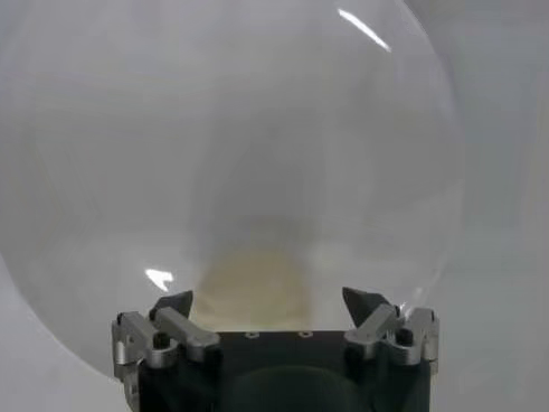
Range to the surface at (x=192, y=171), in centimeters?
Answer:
Approximately 25.3 centimeters.
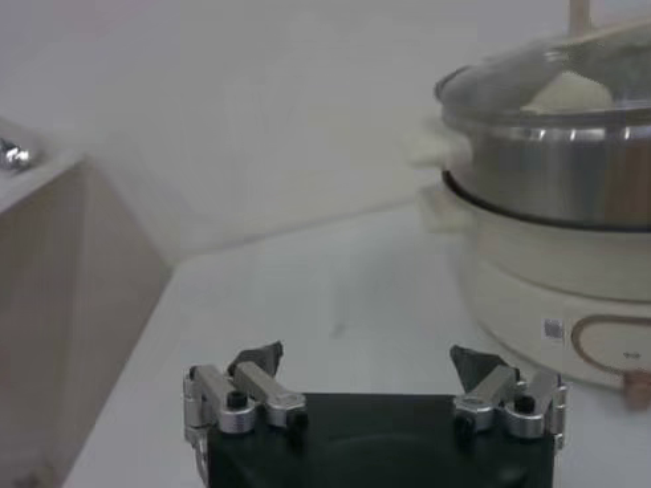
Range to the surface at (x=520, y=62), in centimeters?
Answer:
Approximately 41.8 centimeters.
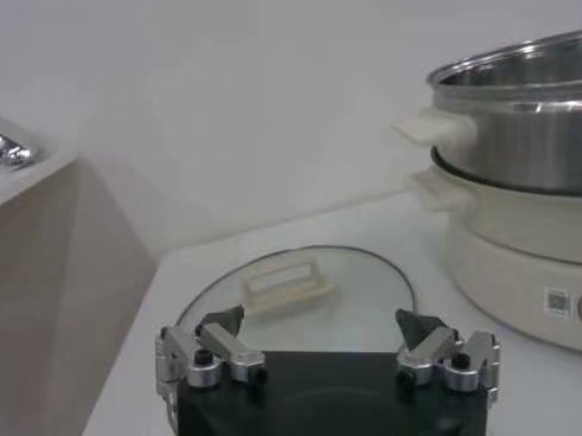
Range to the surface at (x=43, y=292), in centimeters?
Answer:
Approximately 73.7 centimeters.
